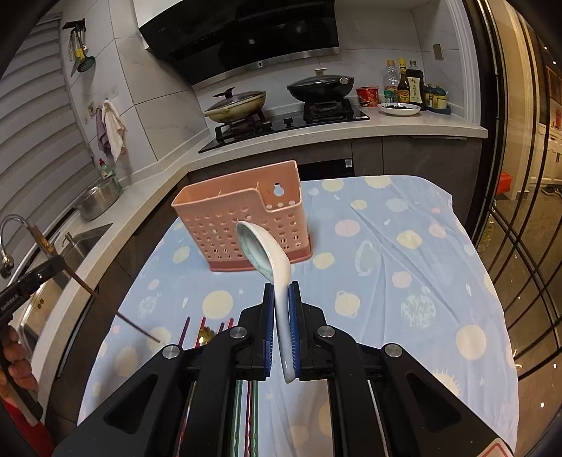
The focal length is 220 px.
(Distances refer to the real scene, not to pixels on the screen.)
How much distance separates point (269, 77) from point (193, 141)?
579mm

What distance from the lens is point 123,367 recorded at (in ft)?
0.793

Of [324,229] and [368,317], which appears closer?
[368,317]

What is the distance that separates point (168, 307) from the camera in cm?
32.9

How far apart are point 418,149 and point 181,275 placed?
86.9cm

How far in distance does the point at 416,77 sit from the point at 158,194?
4.020 ft

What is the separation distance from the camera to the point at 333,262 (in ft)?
1.083

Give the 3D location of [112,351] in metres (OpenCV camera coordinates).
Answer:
(-0.314, 0.212, 0.268)

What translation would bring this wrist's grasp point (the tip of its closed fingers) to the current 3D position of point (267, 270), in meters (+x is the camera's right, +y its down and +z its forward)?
(-0.011, -0.014, 0.015)

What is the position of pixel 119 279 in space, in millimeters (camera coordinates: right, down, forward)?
(-471, 124, 493)

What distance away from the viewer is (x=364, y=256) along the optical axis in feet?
1.059

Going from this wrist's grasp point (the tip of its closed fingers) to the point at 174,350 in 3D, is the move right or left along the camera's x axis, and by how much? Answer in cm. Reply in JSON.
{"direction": "left", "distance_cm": 3.7}

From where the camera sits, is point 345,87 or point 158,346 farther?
point 345,87

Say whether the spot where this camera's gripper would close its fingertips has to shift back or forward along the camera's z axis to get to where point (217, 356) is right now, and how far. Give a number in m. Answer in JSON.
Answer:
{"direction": "back", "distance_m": 0.070}

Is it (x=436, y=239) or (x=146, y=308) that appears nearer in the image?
(x=436, y=239)

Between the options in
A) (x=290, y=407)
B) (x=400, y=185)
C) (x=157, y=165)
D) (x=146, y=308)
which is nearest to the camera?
(x=290, y=407)

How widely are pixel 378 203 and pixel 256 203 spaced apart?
0.875ft

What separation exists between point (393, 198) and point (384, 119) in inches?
19.83

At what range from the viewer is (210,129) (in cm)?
126.7

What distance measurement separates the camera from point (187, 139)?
1.053m

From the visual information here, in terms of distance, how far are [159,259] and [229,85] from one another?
114.9cm

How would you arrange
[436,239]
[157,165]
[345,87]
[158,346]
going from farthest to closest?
[157,165] > [345,87] > [436,239] > [158,346]

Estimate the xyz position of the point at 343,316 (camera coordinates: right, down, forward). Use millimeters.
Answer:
(78, 102, 258)

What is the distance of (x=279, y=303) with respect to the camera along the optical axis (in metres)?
0.111

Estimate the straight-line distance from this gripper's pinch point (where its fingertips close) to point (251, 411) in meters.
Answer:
0.175

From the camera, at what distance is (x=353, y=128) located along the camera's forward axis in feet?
2.176

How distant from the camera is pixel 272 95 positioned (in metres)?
1.095
